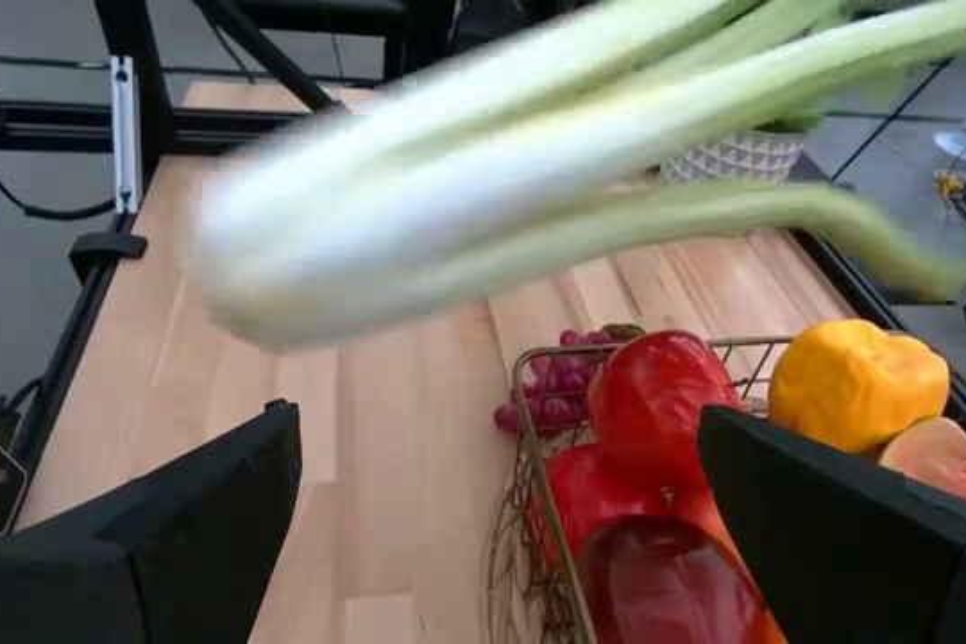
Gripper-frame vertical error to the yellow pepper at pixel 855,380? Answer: Down: 8.0 centimeters
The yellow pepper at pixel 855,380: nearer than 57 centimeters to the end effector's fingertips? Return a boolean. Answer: True
